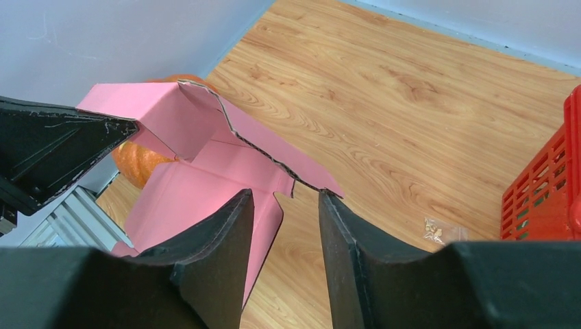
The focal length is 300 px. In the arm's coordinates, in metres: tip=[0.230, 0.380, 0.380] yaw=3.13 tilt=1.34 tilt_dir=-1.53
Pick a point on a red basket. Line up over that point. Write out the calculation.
Red basket: pixel (541, 201)
Where the gripper would land: (330, 272)
Gap right in the picture ≈ 0.245 m
Gap up in the picture ≈ 0.054 m
Picture right, in the arm's axes = (cos(yaw), sin(yaw)) = (cos(3.13), sin(3.13)) = (-1.000, 0.012)
Picture up, in the arm's axes = (-sin(yaw), cos(yaw)) = (-0.012, -1.000)
Move = gap right × picture right + gap up × picture up = 0.245 × (-1.000, 0.012) + 0.054 × (-0.012, -1.000) = (-0.246, -0.051) m
Target = tip + move = (0.230, 0.380) + (-0.246, -0.051) = (-0.016, 0.329) m
Length of the move = √((-0.246)² + (-0.051)²) = 0.251 m
Lined up to begin with (within 0.02 m)? 0.251 ≥ 0.02, so no
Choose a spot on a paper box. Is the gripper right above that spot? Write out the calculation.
Paper box: pixel (235, 157)
Where the gripper would land: (330, 272)
Gap right in the picture ≈ -0.038 m
Gap up in the picture ≈ 0.044 m
Picture right, in the arm's axes = (cos(yaw), sin(yaw)) = (cos(3.13), sin(3.13)) = (-1.000, 0.012)
Picture up, in the arm's axes = (-sin(yaw), cos(yaw)) = (-0.012, -1.000)
Move = gap right × picture right + gap up × picture up = -0.038 × (-1.000, 0.012) + 0.044 × (-0.012, -1.000) = (0.037, -0.044) m
Target = tip + move = (0.230, 0.380) + (0.037, -0.044) = (0.267, 0.336) m
Length of the move = √(0.037² + (-0.044)²) = 0.057 m
Lined up (within 0.02 m)? 0.057 ≥ 0.02, so no
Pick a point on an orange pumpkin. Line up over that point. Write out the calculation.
Orange pumpkin: pixel (136, 159)
Where the gripper would land: (330, 272)
Gap right in the picture ≈ -0.295 m
Gap up in the picture ≈ 0.166 m
Picture right, in the arm's axes = (cos(yaw), sin(yaw)) = (cos(3.13), sin(3.13)) = (-1.000, 0.012)
Picture up, in the arm's axes = (-sin(yaw), cos(yaw)) = (-0.012, -1.000)
Move = gap right × picture right + gap up × picture up = -0.295 × (-1.000, 0.012) + 0.166 × (-0.012, -1.000) = (0.293, -0.170) m
Target = tip + move = (0.230, 0.380) + (0.293, -0.170) = (0.523, 0.210) m
Length of the move = √(0.293² + (-0.170)²) = 0.339 m
Lined up to begin with (within 0.02 m)? 0.339 ≥ 0.02, so no
